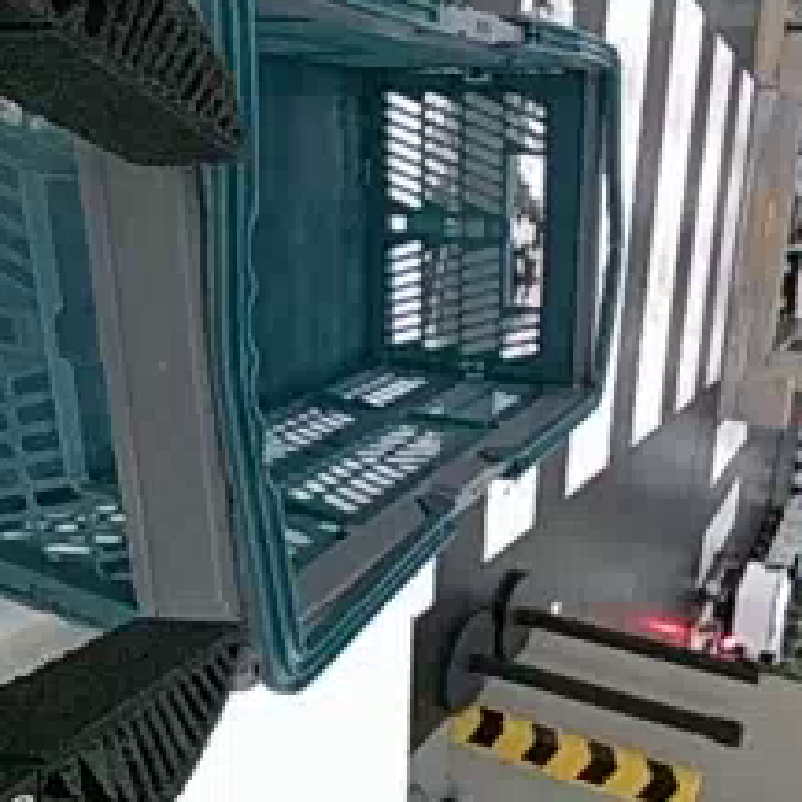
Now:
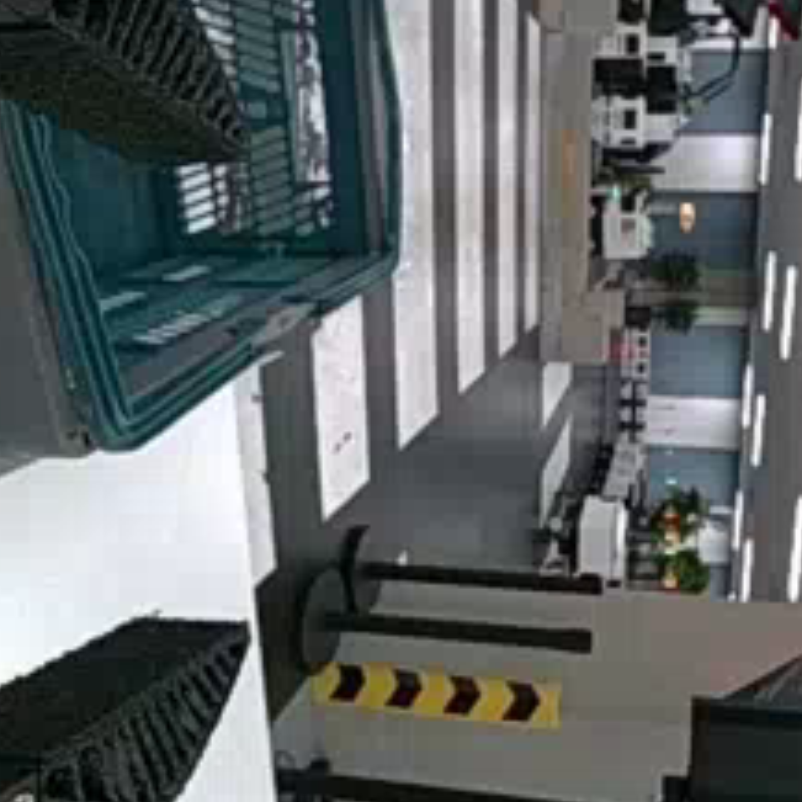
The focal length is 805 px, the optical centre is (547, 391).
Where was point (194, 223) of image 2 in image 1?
[399, 334]
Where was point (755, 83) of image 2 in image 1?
out of view
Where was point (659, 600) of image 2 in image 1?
out of view
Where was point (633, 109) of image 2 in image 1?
out of view
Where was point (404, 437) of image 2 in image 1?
[571, 487]
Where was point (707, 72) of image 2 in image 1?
out of view
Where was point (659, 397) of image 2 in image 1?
out of view
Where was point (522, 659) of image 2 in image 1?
[665, 738]
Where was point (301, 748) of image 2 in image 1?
[434, 784]
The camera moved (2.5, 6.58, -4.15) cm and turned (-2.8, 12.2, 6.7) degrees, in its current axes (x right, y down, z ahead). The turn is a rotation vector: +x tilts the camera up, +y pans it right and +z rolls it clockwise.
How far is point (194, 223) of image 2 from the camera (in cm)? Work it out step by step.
In image 1: (399, 334)
Lens distortion: small
Without the rotation = (399, 334) rotated by (2.8, -12.2, -6.7) degrees = (202, 319)
Disparity in y = 319 − 223 = 96 px
Pixels from centre = 319 − 391 = -72 px
Depth = (focal length × move down − pixels from centre × move ahead) / disparity = (805 × 6.58 − (-72) × (-4.15)) / 96 = (5296.9 − 298.8) / 96 = 4998.1 / 96 = 52.1 cm
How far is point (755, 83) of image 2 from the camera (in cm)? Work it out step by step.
In image 1: out of view, so can't triangulate
Depth ≈ 1254.7 cm
